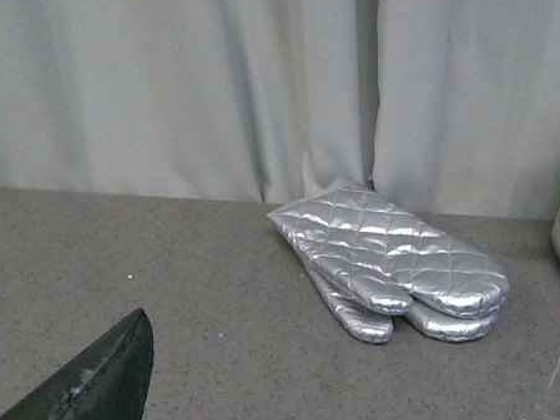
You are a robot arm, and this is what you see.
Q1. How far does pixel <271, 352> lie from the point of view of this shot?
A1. 47.0 cm

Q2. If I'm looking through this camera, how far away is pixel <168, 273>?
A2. 57.5 cm

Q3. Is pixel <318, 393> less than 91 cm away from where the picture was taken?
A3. Yes

